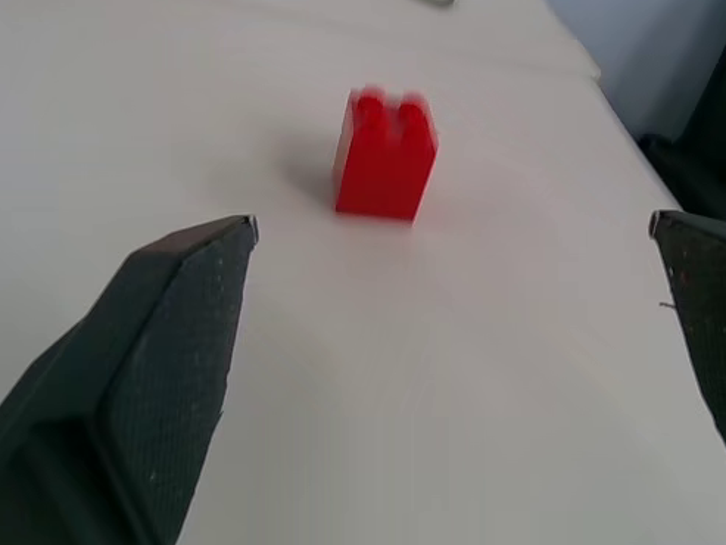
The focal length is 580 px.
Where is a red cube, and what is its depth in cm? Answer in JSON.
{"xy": [385, 153], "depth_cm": 22.2}
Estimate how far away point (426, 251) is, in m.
0.233
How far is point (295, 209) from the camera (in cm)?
23.4
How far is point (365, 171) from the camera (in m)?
0.226
